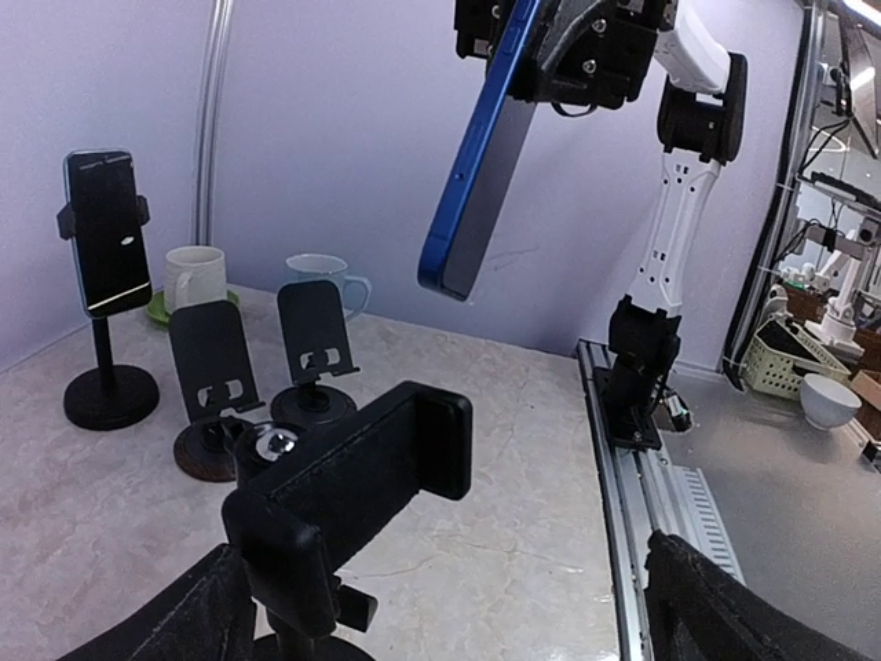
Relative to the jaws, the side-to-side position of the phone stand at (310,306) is 0.13 m to the left.
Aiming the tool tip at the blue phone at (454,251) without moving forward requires 0.00 m to the right and 0.05 m up.
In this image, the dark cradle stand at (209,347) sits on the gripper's left.
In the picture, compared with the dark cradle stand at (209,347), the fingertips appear lower.
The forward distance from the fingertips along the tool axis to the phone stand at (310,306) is 0.37 m.
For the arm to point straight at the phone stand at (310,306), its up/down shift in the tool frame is 0.10 m down.
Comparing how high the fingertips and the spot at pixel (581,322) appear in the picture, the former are lower.
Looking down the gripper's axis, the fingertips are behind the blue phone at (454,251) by 0.07 m.
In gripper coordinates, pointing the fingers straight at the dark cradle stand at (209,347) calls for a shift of 0.20 m to the left and 0.09 m down.
